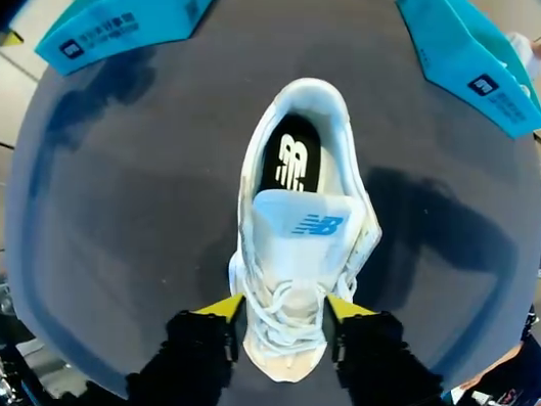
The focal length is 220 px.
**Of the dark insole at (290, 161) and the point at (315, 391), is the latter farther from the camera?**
yes

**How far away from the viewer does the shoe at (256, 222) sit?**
132 millimetres

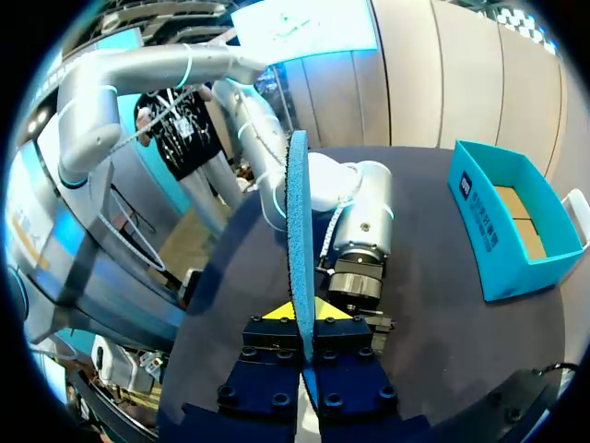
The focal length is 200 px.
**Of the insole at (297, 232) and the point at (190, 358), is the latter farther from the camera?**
yes

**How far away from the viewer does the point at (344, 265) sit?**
248 millimetres

